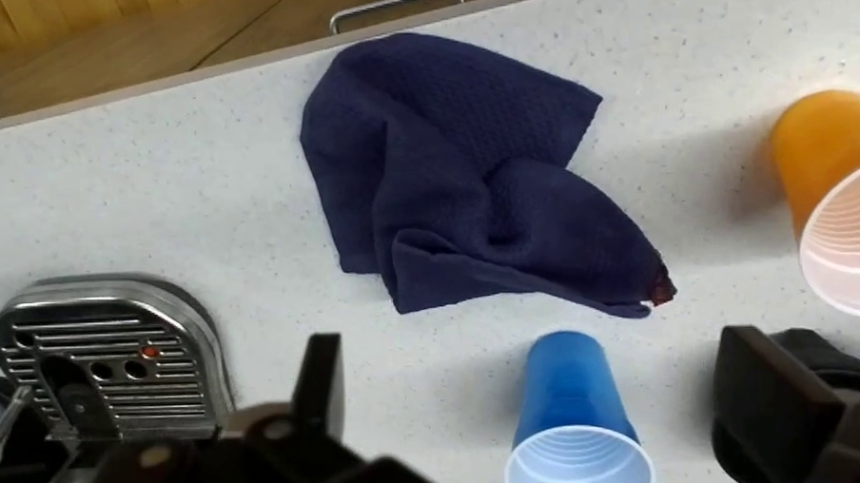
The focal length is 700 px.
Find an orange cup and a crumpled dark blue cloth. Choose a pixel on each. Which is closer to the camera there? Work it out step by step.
Orange cup: pixel (850, 144), depth ~ 33.5 cm
Crumpled dark blue cloth: pixel (450, 173), depth ~ 42.5 cm
Comparison: 33.5 < 42.5
Answer: orange cup
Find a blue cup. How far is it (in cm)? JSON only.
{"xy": [571, 387], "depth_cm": 45.5}
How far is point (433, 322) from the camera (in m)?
0.54
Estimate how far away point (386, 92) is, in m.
0.43
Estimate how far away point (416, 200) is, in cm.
41.9
